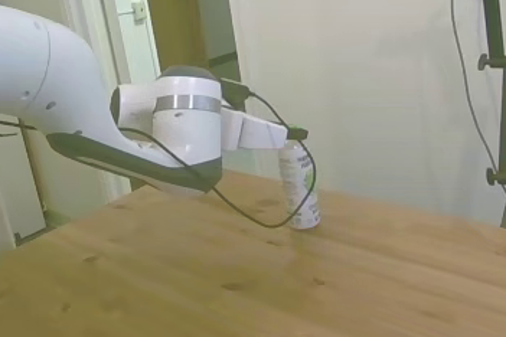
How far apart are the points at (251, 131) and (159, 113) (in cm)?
15.6
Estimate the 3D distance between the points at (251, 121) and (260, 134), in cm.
2.4
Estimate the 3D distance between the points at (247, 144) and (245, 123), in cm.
3.3
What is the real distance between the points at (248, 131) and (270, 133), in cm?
3.5
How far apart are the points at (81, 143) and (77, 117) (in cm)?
3.2
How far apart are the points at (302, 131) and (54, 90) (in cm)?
51.6
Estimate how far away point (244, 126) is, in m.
0.874
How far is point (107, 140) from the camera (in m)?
0.648
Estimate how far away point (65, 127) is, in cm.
61.6
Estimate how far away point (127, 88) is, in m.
0.823
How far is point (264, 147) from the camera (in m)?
0.882
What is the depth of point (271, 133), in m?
0.884
